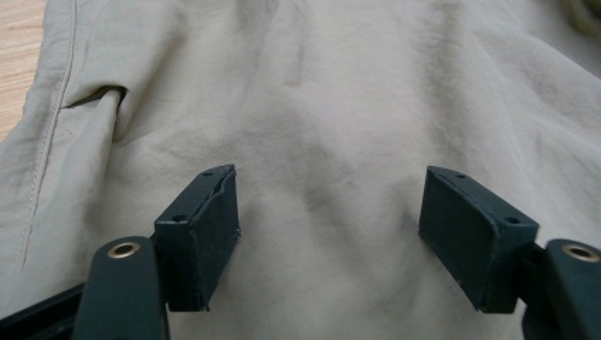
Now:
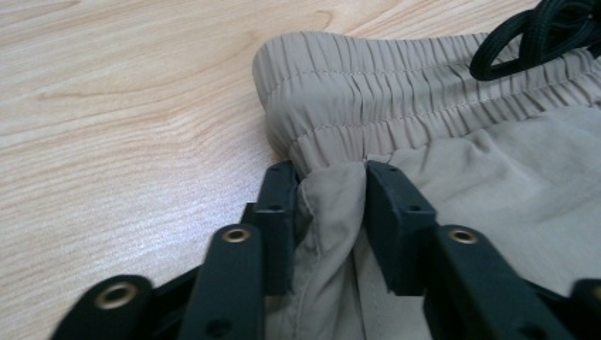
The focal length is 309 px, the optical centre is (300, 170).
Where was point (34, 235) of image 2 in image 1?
out of view
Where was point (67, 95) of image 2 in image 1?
[31, 26]
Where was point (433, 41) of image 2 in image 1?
out of view
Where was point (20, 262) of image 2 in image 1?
out of view
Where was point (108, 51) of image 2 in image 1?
out of view
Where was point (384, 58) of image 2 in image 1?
out of view
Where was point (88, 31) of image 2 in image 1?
out of view
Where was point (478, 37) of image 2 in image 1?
out of view
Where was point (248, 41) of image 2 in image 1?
out of view
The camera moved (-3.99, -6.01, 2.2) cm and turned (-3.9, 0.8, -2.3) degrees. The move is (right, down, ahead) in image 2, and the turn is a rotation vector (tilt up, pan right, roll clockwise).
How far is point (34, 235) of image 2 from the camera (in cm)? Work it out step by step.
In image 1: out of view, so can't triangulate
Depth ≈ 10.5 cm
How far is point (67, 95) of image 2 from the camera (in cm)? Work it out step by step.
In image 1: (31, 26)
Lens distortion: small
Without the rotation = (31, 26) rotated by (3.9, -0.8, 2.3) degrees = (20, -14)
Shift in y = -14 - 95 = -109 px
Pixels from centre = -14 - 170 = -184 px
Depth = (focal length * move down - pixels from centre * move ahead) / shift = (309 * (-6.01) - (-184) * 2.2) / (-109) = (-1857.09 - (-404.8)) / (-109) = -1452.29 / (-109) = 13.3 cm
